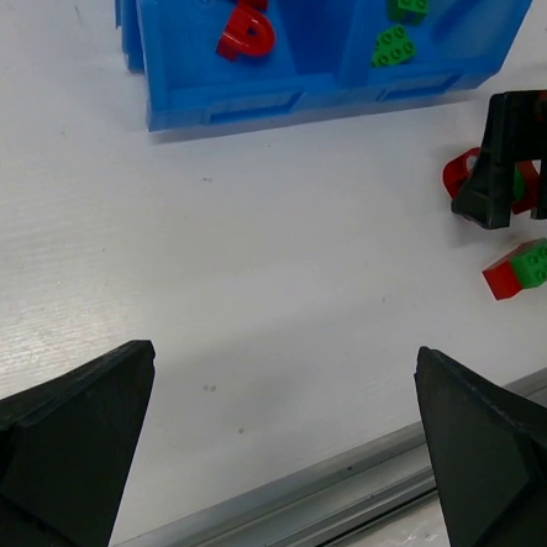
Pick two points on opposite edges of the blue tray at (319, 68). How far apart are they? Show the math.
Physical size ≈ 31.0 cm
Edge pixels: (127, 65), (501, 65)
Size in the image = 501 - 127 = 374 px
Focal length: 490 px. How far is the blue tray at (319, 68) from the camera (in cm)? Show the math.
Distance from the camera = focal length · physical size / size in the image = 490 · 31.0 / 374 = 40.6 cm
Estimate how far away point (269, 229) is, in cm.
39.0
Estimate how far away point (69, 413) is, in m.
0.097
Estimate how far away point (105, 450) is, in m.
0.115
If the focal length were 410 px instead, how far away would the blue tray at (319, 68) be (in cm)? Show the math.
Distance from the camera = focal length · physical size / size in the image = 410 · 31.0 / 374 = 34.0 cm
